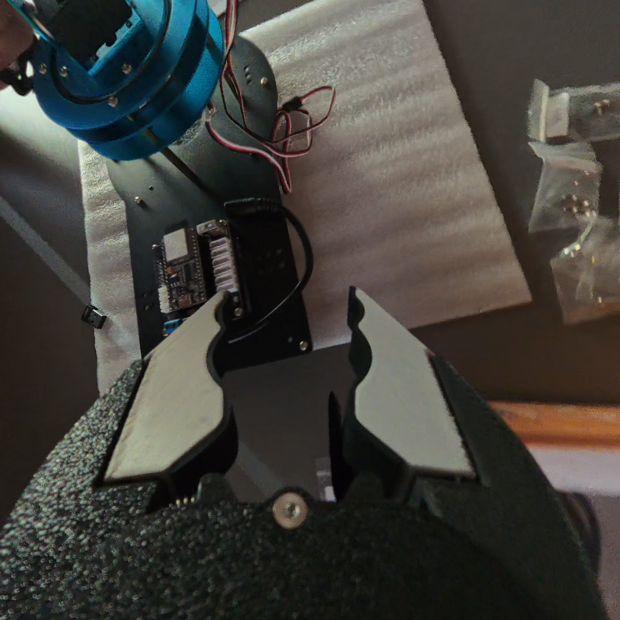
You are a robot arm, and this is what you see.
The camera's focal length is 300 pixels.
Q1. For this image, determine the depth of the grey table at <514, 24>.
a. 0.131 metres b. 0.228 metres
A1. b

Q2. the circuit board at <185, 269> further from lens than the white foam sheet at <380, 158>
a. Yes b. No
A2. b

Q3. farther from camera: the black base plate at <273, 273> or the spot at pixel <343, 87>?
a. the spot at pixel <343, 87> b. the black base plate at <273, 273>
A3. a

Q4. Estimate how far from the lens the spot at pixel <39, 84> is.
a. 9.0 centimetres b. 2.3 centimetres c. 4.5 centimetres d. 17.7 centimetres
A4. d

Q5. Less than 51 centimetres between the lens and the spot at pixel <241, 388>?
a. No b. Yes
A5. b

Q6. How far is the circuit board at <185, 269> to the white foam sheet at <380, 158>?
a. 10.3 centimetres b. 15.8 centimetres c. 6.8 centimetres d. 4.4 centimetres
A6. b

